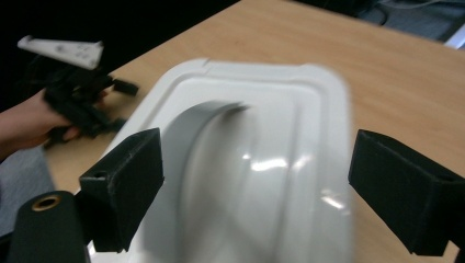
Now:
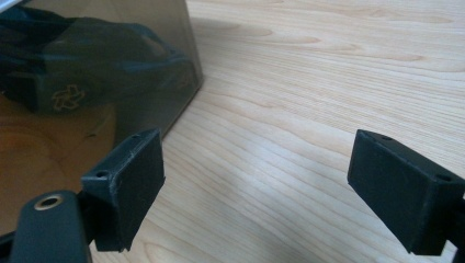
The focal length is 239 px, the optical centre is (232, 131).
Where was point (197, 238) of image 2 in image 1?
out of view
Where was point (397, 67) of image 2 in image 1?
out of view
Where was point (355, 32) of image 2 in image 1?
out of view
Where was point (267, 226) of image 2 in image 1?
out of view
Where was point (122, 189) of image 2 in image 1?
on the gripper
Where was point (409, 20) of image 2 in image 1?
out of view
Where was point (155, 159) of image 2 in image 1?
on the gripper
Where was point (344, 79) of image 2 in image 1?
out of view
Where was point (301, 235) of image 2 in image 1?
out of view
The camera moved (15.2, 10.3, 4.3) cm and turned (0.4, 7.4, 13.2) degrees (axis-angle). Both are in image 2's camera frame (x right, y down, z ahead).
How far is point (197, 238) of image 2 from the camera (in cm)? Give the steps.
Match in image 1: out of view, so can't triangulate
Estimated depth ≈ 14.1 cm
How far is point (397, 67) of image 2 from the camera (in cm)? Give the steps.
Match in image 1: out of view, so can't triangulate
Estimated depth ≈ 19.0 cm
